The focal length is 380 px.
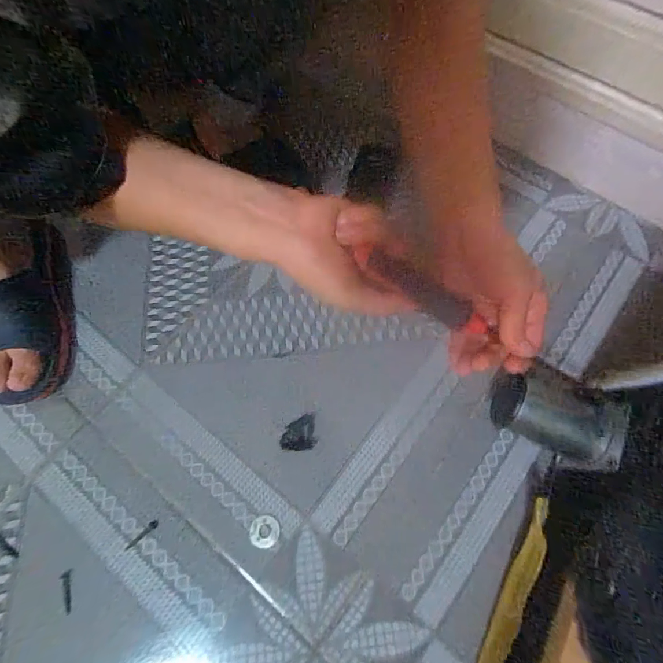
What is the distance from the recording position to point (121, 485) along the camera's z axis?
0.36 metres

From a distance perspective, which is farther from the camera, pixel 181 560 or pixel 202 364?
pixel 202 364

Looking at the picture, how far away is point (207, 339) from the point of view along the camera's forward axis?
0.41 m

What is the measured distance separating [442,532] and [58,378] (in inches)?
16.34

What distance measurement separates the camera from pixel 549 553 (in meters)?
0.29

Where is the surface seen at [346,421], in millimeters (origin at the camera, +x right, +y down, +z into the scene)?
(15, 93, 389)

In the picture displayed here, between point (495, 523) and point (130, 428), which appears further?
point (130, 428)

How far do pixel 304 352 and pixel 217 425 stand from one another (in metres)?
0.12

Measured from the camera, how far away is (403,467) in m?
0.37

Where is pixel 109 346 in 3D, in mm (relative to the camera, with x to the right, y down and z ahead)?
(-243, 17, 412)

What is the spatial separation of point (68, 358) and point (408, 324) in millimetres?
369

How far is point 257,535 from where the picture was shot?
0.35 m

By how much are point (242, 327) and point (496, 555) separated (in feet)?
1.09

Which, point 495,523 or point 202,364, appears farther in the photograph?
point 202,364

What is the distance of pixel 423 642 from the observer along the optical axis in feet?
1.04

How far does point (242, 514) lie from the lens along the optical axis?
1.161 feet

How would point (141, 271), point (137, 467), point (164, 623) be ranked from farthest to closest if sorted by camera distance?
point (141, 271)
point (137, 467)
point (164, 623)

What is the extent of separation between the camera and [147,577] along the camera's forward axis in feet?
1.10

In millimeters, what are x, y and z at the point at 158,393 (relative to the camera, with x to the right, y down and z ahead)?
(-182, 65, 395)

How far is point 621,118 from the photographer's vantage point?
1.348ft

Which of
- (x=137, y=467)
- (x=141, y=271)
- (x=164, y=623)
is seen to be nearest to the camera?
(x=164, y=623)

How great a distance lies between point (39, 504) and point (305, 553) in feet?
0.85

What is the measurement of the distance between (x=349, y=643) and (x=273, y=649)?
0.210ft
